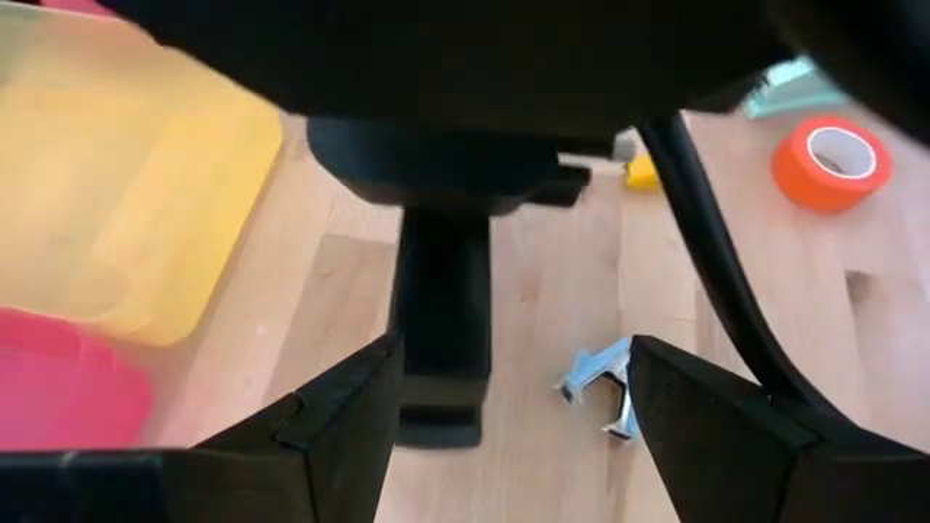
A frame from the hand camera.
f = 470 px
Input: How far is the pink bin at column 76, row 397 from where the fingertips are? A rough figure will do.
Output: about 27 centimeters
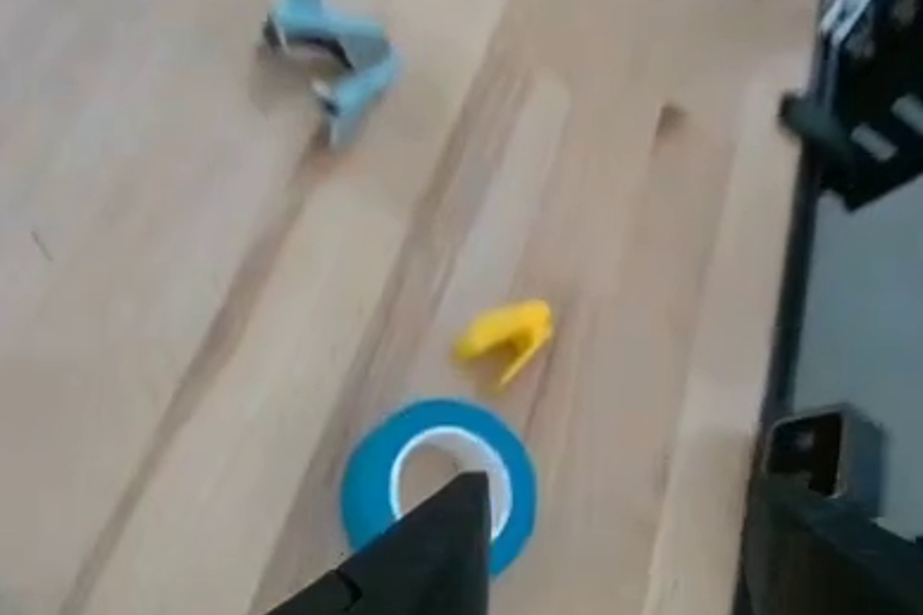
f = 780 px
Input: How far is the blue tape roll at column 447, row 425 from where the fingertips are? A rough figure will do.
Output: about 16 centimeters
